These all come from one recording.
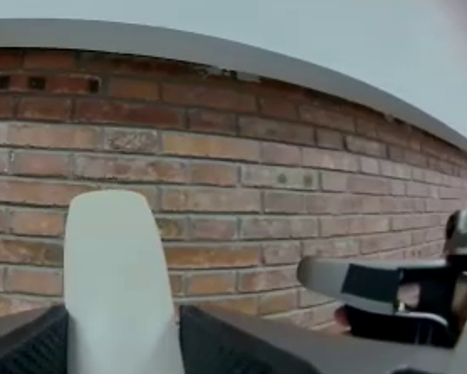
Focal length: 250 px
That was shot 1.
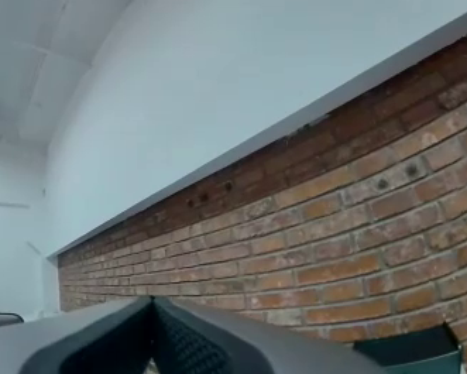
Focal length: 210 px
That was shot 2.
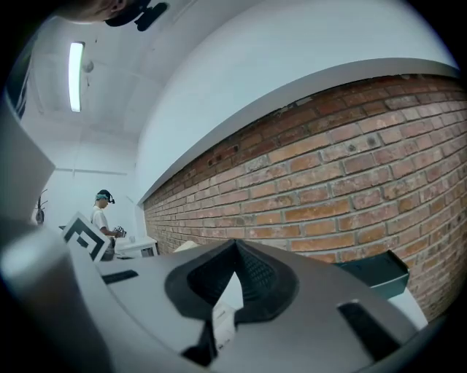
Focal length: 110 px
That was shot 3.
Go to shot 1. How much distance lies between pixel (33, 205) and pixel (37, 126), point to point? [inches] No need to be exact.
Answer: 6 inches.
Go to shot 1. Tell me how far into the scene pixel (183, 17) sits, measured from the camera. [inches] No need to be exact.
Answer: 16 inches.
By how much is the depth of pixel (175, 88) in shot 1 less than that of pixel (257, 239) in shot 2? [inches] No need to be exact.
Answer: 8 inches.
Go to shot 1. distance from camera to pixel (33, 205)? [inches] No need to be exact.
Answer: 15 inches.
